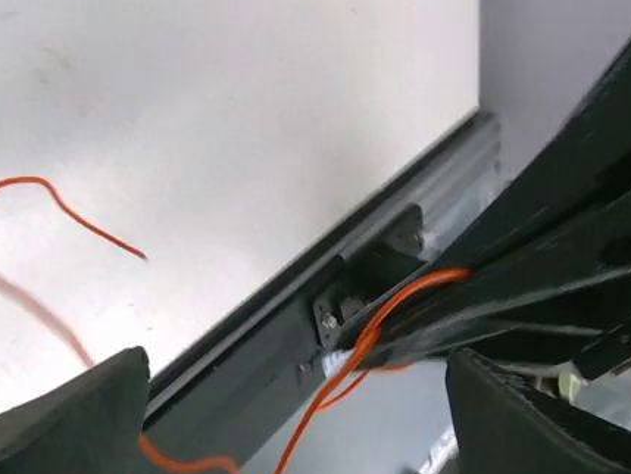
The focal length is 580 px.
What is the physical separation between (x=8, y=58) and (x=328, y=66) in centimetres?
26.8

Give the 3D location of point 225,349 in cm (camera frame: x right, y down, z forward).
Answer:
(-7.9, 9.9, 50.1)

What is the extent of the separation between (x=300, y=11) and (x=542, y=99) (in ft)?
1.33

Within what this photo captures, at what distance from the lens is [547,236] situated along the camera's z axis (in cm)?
15.6

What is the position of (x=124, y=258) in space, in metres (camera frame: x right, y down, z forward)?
(-0.132, 0.015, 0.397)

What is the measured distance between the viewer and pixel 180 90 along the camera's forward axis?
0.40 m

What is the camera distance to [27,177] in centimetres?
33.3

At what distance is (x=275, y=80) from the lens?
46.4 cm

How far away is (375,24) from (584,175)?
425 millimetres

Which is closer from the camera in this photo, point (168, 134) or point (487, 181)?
point (168, 134)

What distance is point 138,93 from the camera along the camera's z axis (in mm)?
375

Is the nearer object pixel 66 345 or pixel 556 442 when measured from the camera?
pixel 556 442

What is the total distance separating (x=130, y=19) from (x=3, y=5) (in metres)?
0.07

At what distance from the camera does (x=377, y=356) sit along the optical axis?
174 millimetres

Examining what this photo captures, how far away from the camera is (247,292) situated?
50.3 centimetres

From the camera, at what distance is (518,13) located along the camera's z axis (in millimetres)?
704

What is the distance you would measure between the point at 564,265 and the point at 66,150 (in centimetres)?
29.6

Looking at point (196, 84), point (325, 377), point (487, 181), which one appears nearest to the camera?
point (196, 84)

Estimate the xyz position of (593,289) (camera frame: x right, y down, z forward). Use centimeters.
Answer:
(8.4, 1.6, 17.5)

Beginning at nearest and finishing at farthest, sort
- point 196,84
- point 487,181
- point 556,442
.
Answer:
point 556,442
point 196,84
point 487,181

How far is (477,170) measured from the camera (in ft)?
2.57

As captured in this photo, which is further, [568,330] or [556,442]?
[568,330]

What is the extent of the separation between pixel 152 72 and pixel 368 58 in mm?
234
